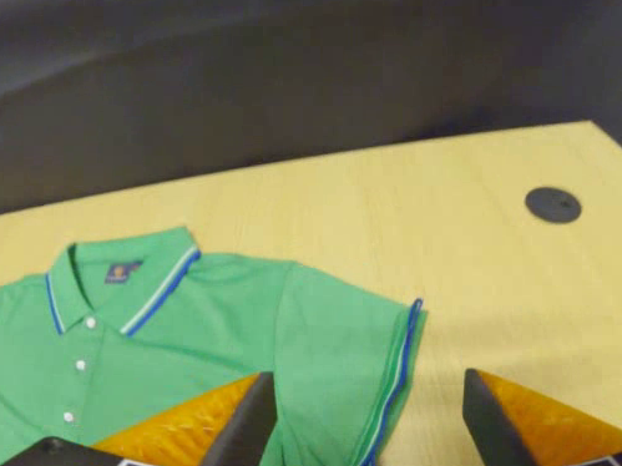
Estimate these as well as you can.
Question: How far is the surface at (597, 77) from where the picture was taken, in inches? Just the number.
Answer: 14.0

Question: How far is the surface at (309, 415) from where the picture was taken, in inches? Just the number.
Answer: 8.8

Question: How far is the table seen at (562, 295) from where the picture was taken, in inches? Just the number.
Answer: 9.6

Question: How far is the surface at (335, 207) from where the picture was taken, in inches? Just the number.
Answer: 14.7

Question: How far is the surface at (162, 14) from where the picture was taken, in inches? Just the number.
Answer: 12.3

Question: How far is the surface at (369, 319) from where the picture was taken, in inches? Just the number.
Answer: 10.7

